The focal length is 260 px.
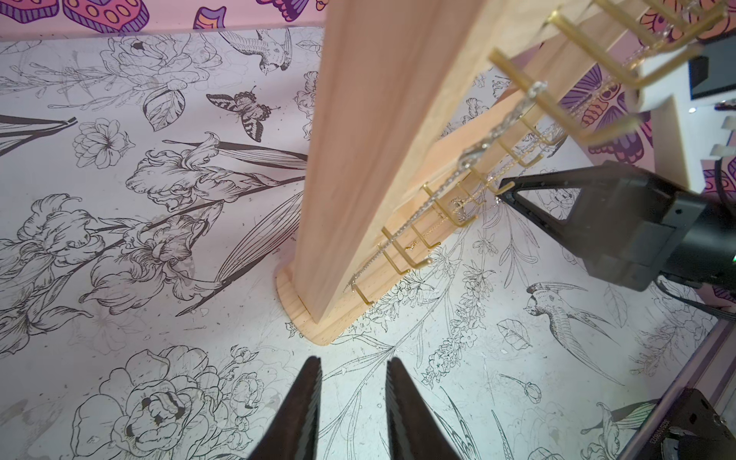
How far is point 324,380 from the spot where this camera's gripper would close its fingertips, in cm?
18.7

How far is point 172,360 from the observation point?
0.233 m

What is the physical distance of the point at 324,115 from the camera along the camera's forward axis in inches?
3.92

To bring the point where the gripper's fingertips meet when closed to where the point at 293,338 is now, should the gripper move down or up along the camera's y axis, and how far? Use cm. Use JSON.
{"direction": "down", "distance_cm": 5.7}

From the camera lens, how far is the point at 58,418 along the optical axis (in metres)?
0.202

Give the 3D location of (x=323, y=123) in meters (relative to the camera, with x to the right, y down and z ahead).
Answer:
(-0.013, -0.038, 0.102)

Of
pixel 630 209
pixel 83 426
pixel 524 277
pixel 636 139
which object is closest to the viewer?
pixel 630 209

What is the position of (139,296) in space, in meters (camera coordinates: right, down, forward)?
(-0.206, 0.063, 0.245)

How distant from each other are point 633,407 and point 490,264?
0.767ft

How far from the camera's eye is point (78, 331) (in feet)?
0.738

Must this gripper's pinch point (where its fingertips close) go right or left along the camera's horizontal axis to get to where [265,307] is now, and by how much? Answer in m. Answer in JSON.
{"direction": "left", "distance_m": 0.094}

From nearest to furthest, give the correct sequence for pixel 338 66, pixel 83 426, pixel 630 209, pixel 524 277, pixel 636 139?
1. pixel 338 66
2. pixel 630 209
3. pixel 83 426
4. pixel 524 277
5. pixel 636 139

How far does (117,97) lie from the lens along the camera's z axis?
0.318 meters

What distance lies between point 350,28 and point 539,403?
0.395 meters

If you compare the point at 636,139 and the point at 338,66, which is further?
the point at 636,139

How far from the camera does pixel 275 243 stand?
295 millimetres

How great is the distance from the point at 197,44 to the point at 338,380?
18.38 inches

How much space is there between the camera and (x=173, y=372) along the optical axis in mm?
230

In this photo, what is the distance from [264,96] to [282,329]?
302 millimetres

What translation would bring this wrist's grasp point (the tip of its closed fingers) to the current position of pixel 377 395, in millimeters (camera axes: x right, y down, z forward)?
(22, 110, 166)

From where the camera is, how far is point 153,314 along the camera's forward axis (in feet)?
0.795

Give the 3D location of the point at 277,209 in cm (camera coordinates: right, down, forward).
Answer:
(-9.4, -1.8, 31.2)

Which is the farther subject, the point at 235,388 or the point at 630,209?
the point at 235,388

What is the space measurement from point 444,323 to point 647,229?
0.638 ft

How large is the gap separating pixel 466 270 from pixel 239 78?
40.8 cm

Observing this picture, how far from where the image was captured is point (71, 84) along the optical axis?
310 millimetres
